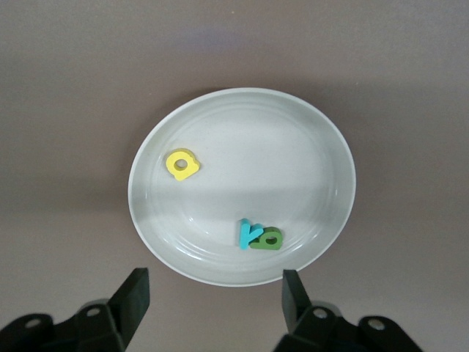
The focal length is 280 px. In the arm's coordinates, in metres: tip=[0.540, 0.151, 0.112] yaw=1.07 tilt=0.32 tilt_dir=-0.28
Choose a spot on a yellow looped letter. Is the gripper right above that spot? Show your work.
Yellow looped letter: pixel (183, 164)
Spot straight below the gripper: (214, 191)
Offset right in the picture ~ -0.026 m
Offset up in the picture ~ 0.029 m
Picture right, in the arm's axes = (cos(yaw), sin(yaw)) = (cos(1.07), sin(1.07)) = (0.480, 0.877)
Picture up, in the arm's axes = (-sin(yaw), cos(yaw)) = (-0.877, 0.480)
Move = offset right * picture right + offset up * picture up = -0.026 * (0.480, 0.877) + 0.029 * (-0.877, 0.480) = (-0.038, -0.009) m
Goal = tip + move = (0.540, 0.151) + (-0.038, -0.009) = (0.502, 0.142) m
Length of the move = sqrt((-0.038)**2 + (-0.009)**2) = 0.039 m
Lined up (within 0.02 m)? 0.039 >= 0.02, so no
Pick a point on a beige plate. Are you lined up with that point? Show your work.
Beige plate: pixel (250, 139)
Spot straight below the gripper: (214, 191)
Offset right in the picture ~ 0.034 m
Offset up in the picture ~ 0.049 m
Picture right, in the arm's axes = (cos(yaw), sin(yaw)) = (cos(1.07), sin(1.07)) = (0.480, 0.877)
Picture up, in the arm's axes = (-sin(yaw), cos(yaw)) = (-0.877, 0.480)
Move = offset right * picture right + offset up * picture up = 0.034 * (0.480, 0.877) + 0.049 * (-0.877, 0.480) = (-0.027, 0.053) m
Goal = tip + move = (0.540, 0.151) + (-0.027, 0.053) = (0.513, 0.204) m
Length of the move = sqrt((-0.027)**2 + 0.053**2) = 0.059 m
Lined up (within 0.02 m)? 0.059 >= 0.02, so no
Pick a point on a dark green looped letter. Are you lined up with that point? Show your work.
Dark green looped letter: pixel (268, 239)
Spot straight below the gripper: (214, 191)
Offset right in the picture ~ 0.053 m
Offset up in the picture ~ -0.058 m
Picture right, in the arm's axes = (cos(yaw), sin(yaw)) = (cos(1.07), sin(1.07)) = (0.480, 0.877)
Picture up, in the arm's axes = (-sin(yaw), cos(yaw)) = (-0.877, 0.480)
Move = offset right * picture right + offset up * picture up = 0.053 * (0.480, 0.877) + (-0.058) * (-0.877, 0.480) = (0.076, 0.019) m
Goal = tip + move = (0.540, 0.151) + (0.076, 0.019) = (0.616, 0.170) m
Length of the move = sqrt(0.076**2 + 0.019**2) = 0.078 m
Lined up (within 0.02 m)? 0.078 >= 0.02, so no
